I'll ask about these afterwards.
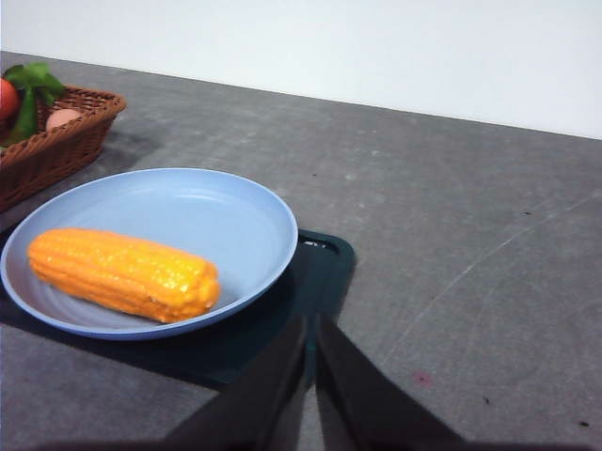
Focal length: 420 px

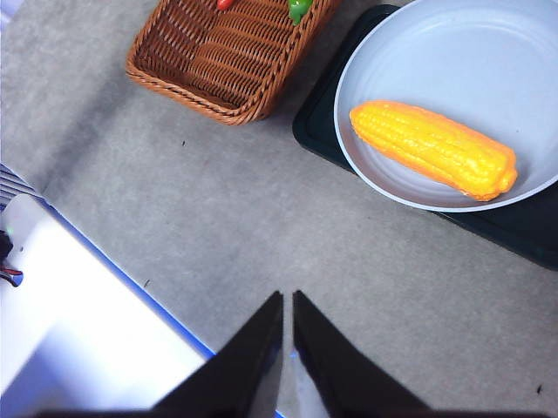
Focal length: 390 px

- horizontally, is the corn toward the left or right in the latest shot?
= right
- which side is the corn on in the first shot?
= left
